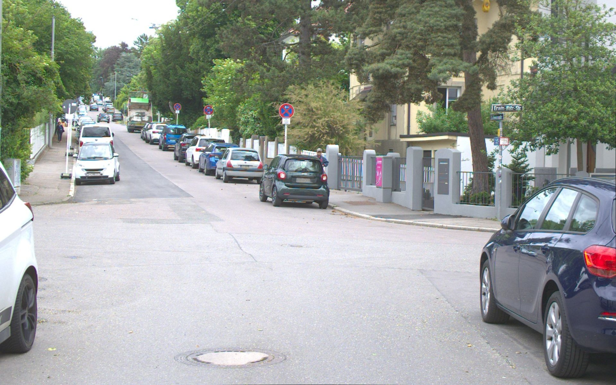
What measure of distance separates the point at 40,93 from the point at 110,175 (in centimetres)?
917

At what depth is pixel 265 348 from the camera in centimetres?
913

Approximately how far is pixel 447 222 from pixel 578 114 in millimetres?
4139

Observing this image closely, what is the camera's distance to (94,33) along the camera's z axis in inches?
3057

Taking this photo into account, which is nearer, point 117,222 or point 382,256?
point 382,256

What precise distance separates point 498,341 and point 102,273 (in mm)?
5929

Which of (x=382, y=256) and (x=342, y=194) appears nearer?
(x=382, y=256)

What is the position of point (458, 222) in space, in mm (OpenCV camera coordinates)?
(3813, 839, 27441)

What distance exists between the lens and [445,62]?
97.1ft

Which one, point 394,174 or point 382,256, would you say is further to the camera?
point 394,174

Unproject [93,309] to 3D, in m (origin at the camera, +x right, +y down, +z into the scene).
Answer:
(-2.15, 1.22, 11.14)

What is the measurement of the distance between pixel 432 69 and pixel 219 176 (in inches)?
763

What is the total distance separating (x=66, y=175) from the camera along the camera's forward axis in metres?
45.8

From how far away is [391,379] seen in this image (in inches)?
315

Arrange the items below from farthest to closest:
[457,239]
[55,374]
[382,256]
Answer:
1. [457,239]
2. [382,256]
3. [55,374]

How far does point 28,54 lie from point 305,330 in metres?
25.1

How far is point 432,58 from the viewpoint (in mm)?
30407

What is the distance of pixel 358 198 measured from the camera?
1409 inches

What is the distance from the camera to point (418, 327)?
34.6 ft

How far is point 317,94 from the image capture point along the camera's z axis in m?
47.6

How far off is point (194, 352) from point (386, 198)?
25564mm

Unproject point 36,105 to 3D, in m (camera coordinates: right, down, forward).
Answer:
(-8.06, -2.48, 32.84)

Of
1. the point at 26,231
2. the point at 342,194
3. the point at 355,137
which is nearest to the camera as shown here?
the point at 26,231
